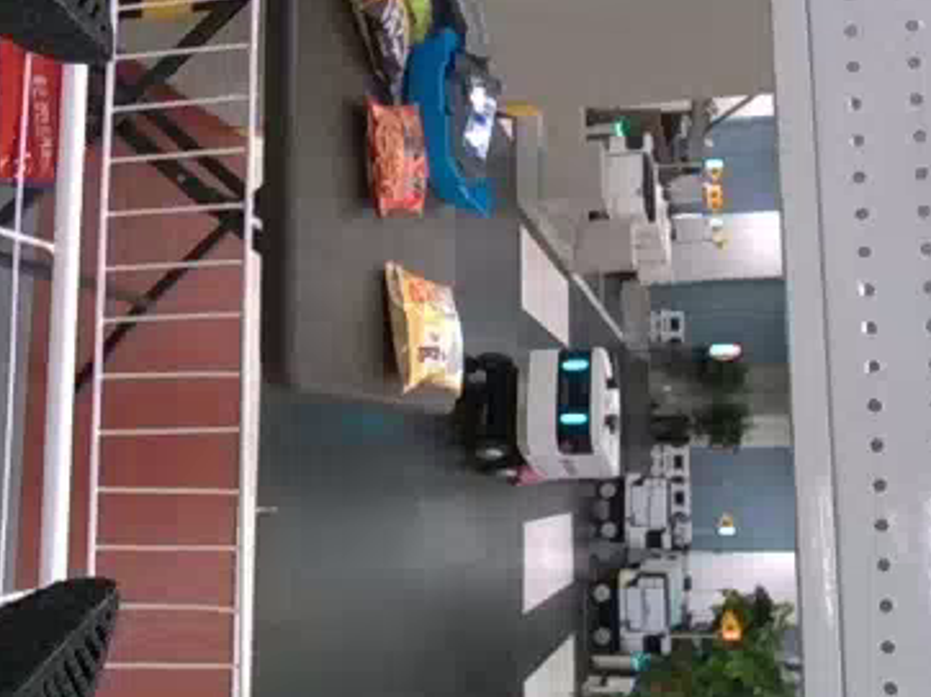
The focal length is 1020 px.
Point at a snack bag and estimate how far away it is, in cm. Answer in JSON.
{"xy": [423, 307], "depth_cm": 154.5}
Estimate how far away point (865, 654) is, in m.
0.395
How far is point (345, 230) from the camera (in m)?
1.353
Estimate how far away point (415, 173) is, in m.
1.524
